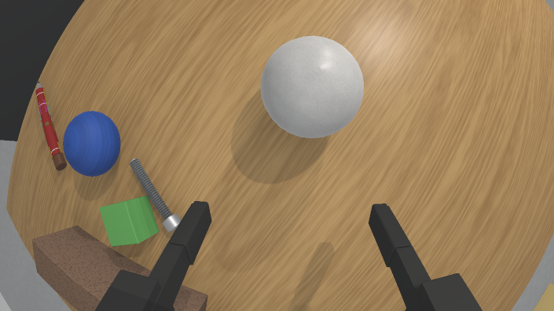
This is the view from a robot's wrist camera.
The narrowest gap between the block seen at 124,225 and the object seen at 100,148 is 2.7 centimeters.
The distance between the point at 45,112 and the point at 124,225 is 19.8 centimeters.
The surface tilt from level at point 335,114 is 49 deg.
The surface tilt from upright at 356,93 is 38 deg.
